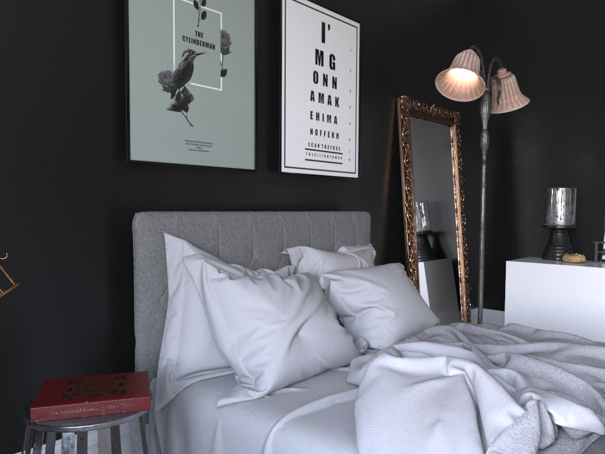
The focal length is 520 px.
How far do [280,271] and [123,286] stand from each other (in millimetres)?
803

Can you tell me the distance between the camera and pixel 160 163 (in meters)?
2.48

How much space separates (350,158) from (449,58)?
5.92 feet

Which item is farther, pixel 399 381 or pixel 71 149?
pixel 71 149

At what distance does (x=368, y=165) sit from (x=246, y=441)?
2408mm

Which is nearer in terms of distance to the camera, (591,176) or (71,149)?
(71,149)

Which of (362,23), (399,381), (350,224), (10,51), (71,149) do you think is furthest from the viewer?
(362,23)

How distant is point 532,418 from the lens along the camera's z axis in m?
1.44

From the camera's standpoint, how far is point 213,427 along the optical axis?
200 cm

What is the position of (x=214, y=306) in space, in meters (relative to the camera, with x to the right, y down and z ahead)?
(-0.38, 0.29, 2.22)

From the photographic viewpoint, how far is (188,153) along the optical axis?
260cm

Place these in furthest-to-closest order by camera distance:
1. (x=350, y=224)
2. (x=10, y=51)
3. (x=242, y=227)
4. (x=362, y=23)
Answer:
1. (x=362, y=23)
2. (x=350, y=224)
3. (x=242, y=227)
4. (x=10, y=51)

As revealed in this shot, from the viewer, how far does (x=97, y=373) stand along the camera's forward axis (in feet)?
7.72

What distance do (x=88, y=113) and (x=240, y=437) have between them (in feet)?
4.90

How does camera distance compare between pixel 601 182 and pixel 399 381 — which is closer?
pixel 399 381

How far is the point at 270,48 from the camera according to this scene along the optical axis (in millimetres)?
3051

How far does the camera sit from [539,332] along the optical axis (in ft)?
8.73

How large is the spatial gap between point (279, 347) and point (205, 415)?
39 centimetres

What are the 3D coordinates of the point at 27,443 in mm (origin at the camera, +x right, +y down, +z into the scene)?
(-908, 680, 1729)

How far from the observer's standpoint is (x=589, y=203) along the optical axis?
458 cm

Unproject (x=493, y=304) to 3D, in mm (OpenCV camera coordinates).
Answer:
(1893, 666, 5188)

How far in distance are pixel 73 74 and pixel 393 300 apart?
1.85 m

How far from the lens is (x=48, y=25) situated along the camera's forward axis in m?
2.13
